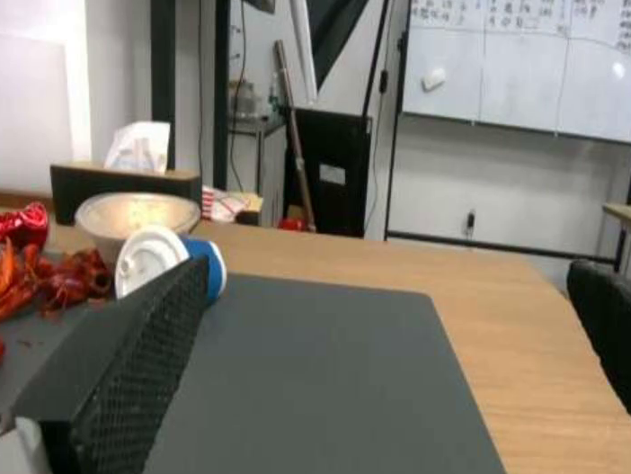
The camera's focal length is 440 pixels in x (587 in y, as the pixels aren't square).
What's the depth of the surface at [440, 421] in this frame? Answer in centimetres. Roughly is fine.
Roughly 38 centimetres from the viewpoint.
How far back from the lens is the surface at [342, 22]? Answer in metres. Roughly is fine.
The depth is 1.36 metres.
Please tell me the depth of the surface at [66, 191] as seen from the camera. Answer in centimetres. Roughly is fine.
78 centimetres.
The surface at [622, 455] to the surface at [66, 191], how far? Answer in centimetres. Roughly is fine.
roughly 83 centimetres
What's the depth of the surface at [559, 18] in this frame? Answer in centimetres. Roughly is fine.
240 centimetres.
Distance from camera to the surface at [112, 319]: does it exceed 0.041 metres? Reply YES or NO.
YES
